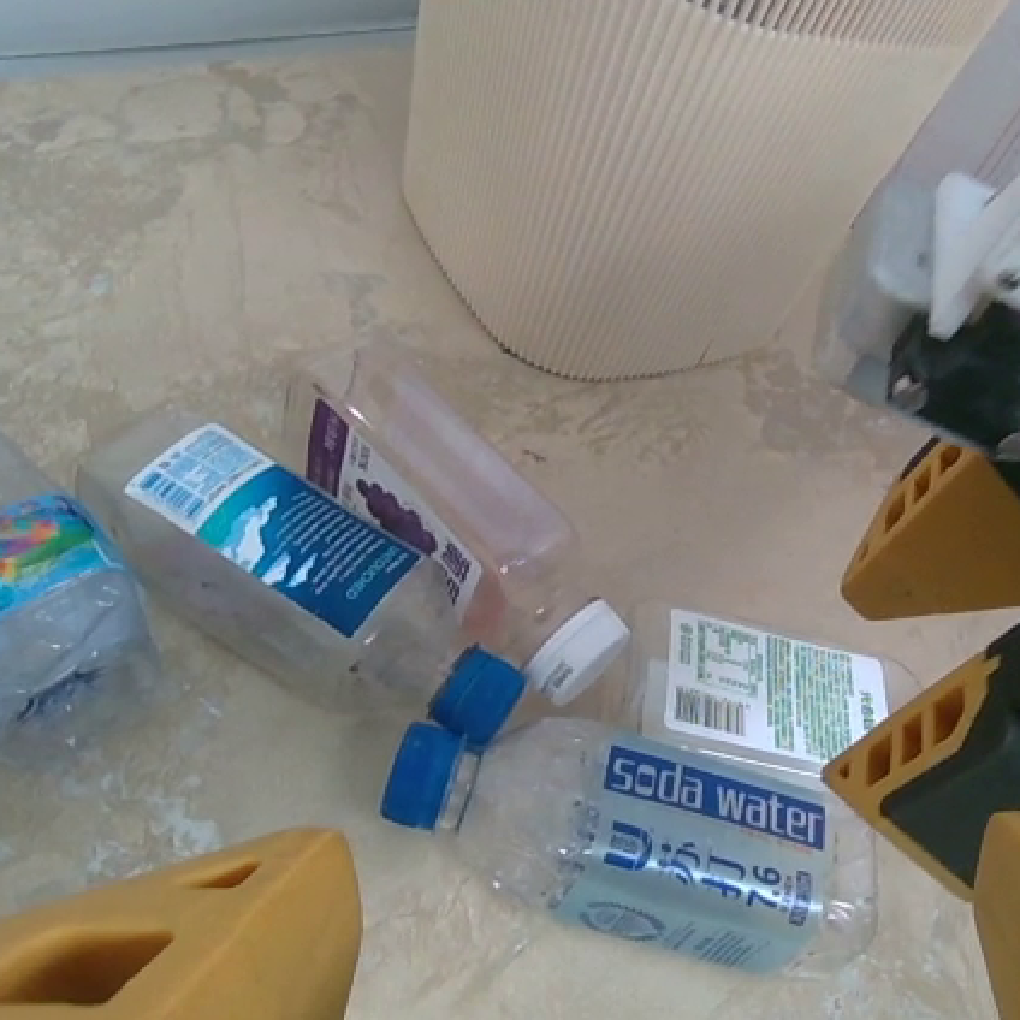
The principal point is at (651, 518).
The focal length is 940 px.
**Along the camera axes (x right, y down, z forward), how far is the colourful label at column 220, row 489 from the camera in each direction? Give signed values in millimetres.**
(-143, -10, 309)

**What translation vector, in millimetres, points from the camera to the blue-capped bottle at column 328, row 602? Axes: x right, y down, z forward.**
(-104, 27, 301)

